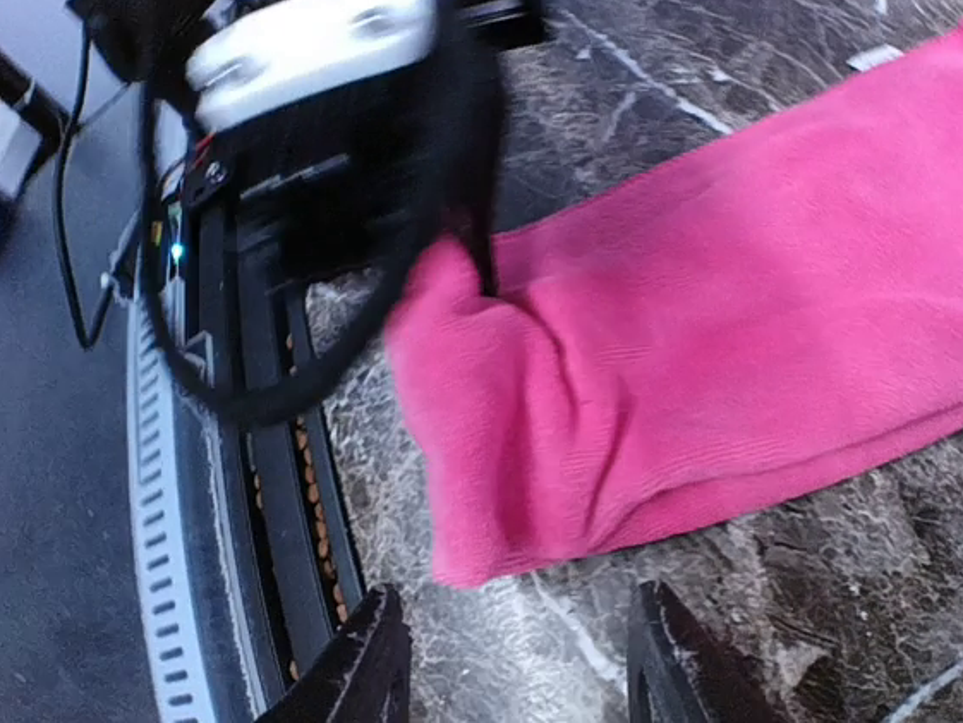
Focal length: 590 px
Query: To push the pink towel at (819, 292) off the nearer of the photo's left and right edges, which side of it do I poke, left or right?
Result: left
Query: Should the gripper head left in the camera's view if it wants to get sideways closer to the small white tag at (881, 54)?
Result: no
